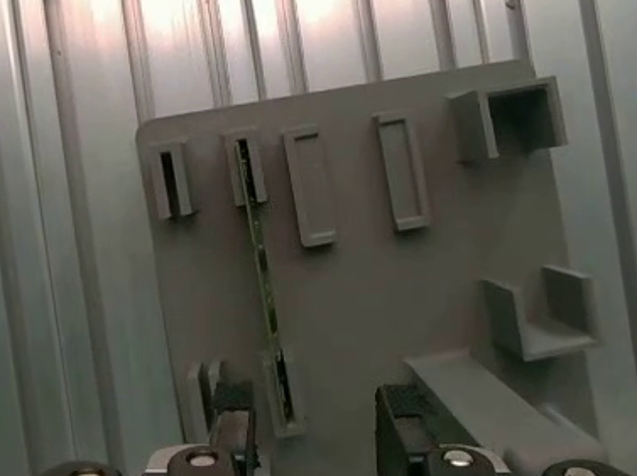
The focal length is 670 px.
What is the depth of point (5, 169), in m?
0.34
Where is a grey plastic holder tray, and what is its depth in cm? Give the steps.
Location: (406, 194)
Endpoints: (167, 337), (565, 268)
Size in pixels = √((565 − 167)² + (337 − 268)²) = 404 px
Real size ≈ 20.0 cm
Depth = focal length × real size ÷ size in pixels = 670 × 20.0 ÷ 404 = 33.2 cm
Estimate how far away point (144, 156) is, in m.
0.33
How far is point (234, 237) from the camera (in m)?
0.34
